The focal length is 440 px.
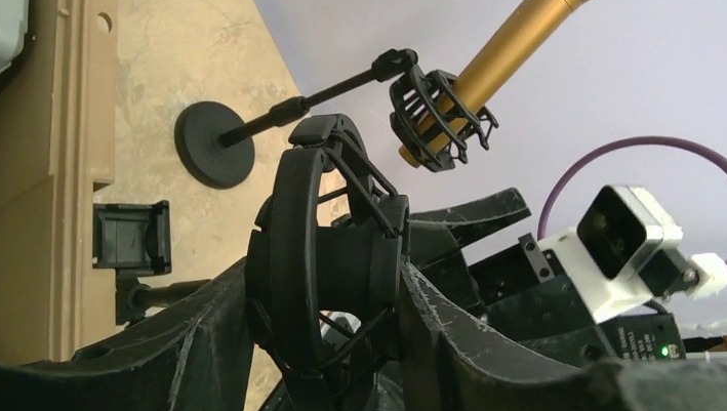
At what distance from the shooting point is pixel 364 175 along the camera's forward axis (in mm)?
156

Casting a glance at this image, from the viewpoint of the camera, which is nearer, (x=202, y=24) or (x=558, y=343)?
(x=558, y=343)

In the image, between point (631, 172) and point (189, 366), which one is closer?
point (189, 366)

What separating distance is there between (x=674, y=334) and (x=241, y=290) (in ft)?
0.88

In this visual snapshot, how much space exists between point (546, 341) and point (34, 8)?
0.36m

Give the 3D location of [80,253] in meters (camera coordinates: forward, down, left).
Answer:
(0.223, 0.025, 0.146)

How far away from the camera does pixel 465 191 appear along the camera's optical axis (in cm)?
71.2

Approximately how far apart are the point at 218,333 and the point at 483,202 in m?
0.22

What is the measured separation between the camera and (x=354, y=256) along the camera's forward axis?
13.7 cm

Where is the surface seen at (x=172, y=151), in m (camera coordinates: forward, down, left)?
(0.485, -0.061, 0.214)

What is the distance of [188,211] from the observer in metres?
0.48

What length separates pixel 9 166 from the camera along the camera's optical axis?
0.872 feet

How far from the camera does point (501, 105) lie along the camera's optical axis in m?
0.63

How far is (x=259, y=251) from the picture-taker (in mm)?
130

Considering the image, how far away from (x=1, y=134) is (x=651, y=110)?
68.5 centimetres

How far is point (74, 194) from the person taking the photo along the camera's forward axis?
23.1 centimetres

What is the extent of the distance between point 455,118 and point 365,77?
0.363ft

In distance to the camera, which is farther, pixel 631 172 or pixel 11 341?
pixel 631 172

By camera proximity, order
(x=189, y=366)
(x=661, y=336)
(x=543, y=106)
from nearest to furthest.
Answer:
(x=189, y=366), (x=661, y=336), (x=543, y=106)

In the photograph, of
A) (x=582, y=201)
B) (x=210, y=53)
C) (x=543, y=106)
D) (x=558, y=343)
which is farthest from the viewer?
(x=582, y=201)

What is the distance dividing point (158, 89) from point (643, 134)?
616 millimetres

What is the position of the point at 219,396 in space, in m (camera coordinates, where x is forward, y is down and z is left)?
(0.097, 0.042, 0.032)

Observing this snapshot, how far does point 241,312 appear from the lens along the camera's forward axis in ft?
0.38
